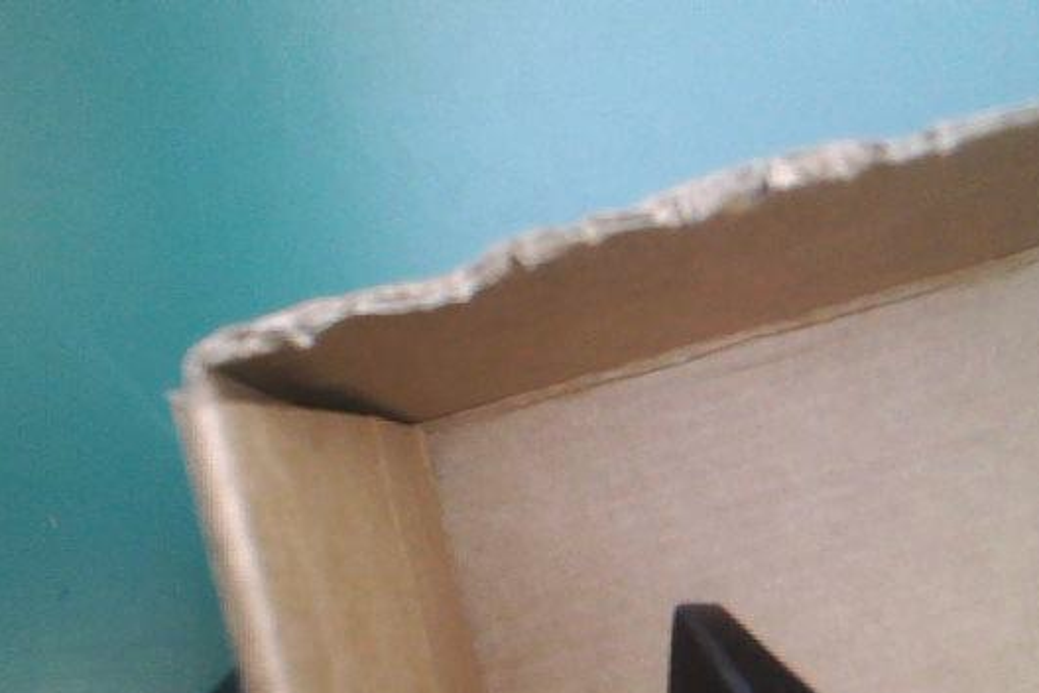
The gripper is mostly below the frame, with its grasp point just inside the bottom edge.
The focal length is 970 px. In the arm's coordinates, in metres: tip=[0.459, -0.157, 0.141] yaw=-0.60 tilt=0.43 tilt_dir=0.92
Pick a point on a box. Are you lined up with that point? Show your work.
Box: at (809, 392)
Where the gripper would land: (497, 619)
Error right in the image ≈ 0.058 m
Error up in the image ≈ 0.039 m
Image right, in the arm's axes = (cos(yaw), sin(yaw)) = (cos(-0.60), sin(-0.60)) = (0.825, -0.565)
Image up, in the arm's axes = (-sin(yaw), cos(yaw)) = (0.565, 0.825)
Move = error right × image right + error up × image up = 0.058 × (0.825, -0.565) + 0.039 × (0.565, 0.825) = (0.070, -0.001) m
Target = tip + move = (0.459, -0.157) + (0.070, -0.001) = (0.529, -0.158) m
Length of the move = √(0.070² + (-0.001)²) = 0.070 m
Lined up (within 0.02 m)? 0.070 ≥ 0.02, so no
